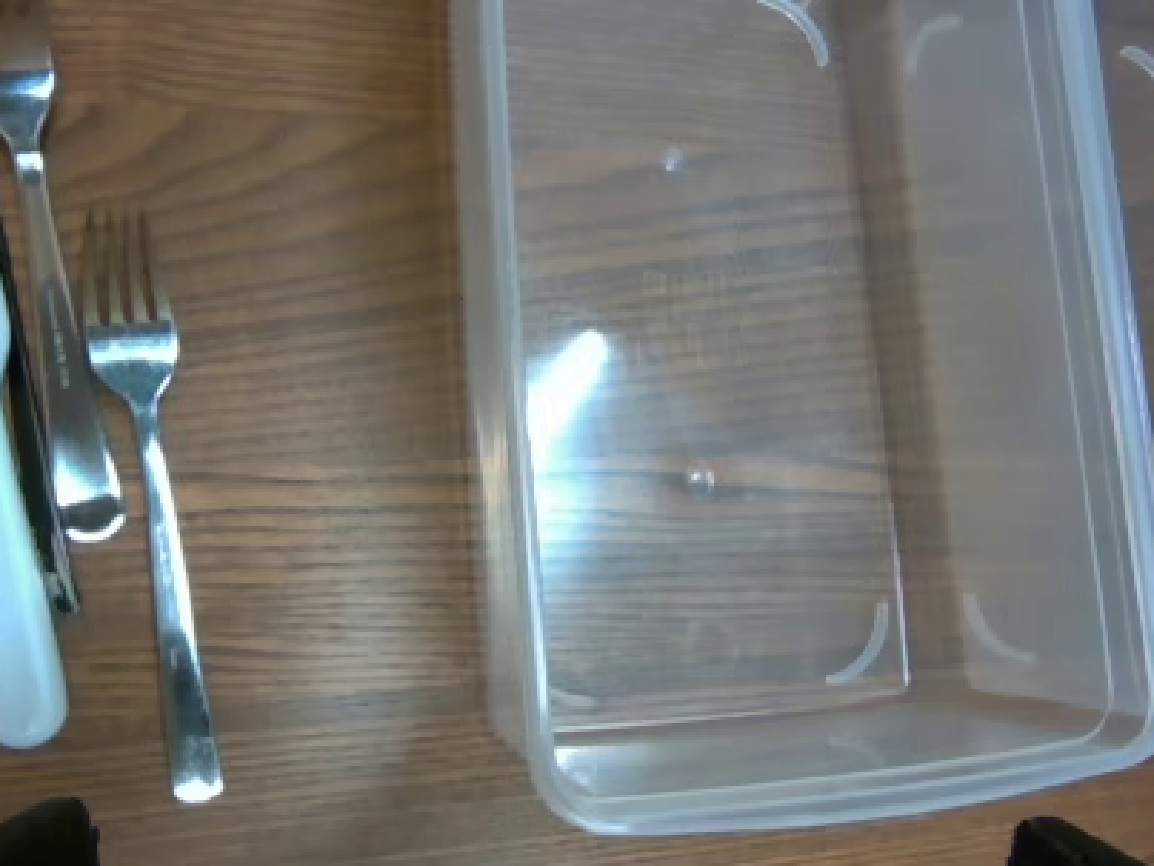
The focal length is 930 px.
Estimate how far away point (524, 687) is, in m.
0.21
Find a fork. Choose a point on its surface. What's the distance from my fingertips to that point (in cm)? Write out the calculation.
Where the fingertips would meet: at (544, 846), depth ≈ 9.5 cm
Fork: at (129, 324), depth ≈ 27.9 cm
Ahead = object depth − fingertip depth = 27.9 − 9.5 = 18.4 cm
Right of the fingertips ≈ -12.7 cm
Down from the fingertips ≈ -9.2 cm
Total distance = √(ahead² + right² + down²) = √(18.4² + (-12.7)² + (-9.2)²) = 24.2 cm
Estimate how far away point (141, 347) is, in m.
0.28
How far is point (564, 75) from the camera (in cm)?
34.0
